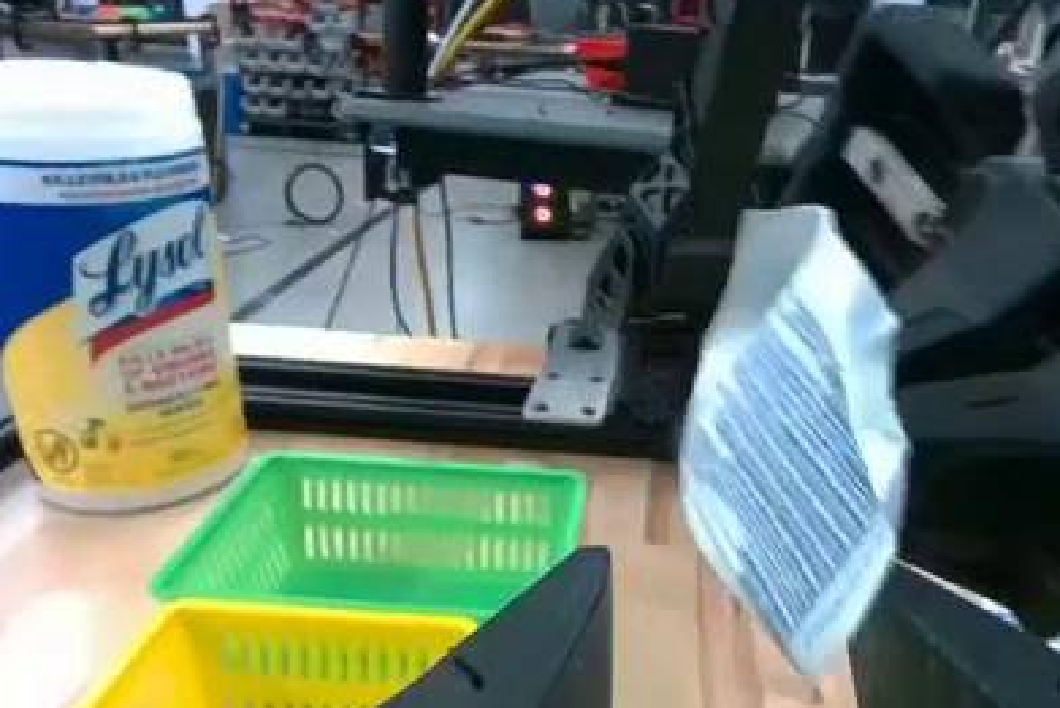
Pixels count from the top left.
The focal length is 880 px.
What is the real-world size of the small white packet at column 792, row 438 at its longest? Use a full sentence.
End to end, the small white packet at column 792, row 438 spans about 0.051 metres.
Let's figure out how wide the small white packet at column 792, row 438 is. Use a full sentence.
The physical width of the small white packet at column 792, row 438 comes out to 0.026 metres.
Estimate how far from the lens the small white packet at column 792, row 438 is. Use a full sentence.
From the viewpoint of this photo, the small white packet at column 792, row 438 is 0.099 metres away.
